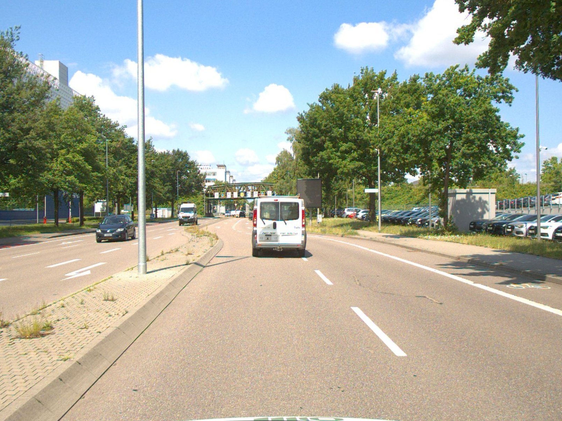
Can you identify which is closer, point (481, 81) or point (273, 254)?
point (273, 254)

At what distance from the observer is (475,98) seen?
96.5 feet

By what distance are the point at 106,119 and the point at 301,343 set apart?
71.3m

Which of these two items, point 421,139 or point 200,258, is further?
point 421,139

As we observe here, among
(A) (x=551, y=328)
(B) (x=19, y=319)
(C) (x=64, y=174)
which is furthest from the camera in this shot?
(C) (x=64, y=174)

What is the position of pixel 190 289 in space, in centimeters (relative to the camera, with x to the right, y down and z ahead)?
(-178, 148, 1114)

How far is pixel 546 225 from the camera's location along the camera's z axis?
26.8 m

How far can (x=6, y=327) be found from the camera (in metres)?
7.70

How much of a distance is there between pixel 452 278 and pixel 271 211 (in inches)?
265

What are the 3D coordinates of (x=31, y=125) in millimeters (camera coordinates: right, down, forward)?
(-20304, -6595, 45586)

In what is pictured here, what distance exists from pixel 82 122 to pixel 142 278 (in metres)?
56.6

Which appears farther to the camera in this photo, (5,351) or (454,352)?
(454,352)

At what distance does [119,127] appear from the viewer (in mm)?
74095

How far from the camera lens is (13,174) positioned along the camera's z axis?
4820cm

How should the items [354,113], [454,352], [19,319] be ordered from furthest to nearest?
[354,113], [19,319], [454,352]

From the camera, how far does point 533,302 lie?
33.5 feet

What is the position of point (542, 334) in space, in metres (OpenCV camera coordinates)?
(3.43, 1.55, 7.53)

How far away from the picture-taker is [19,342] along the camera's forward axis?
19.1ft

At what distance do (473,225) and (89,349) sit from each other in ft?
106

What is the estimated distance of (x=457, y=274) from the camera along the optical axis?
14.7m

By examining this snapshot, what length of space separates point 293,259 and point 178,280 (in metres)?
7.81

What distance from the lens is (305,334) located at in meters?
7.18

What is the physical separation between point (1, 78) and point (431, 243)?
37.9m
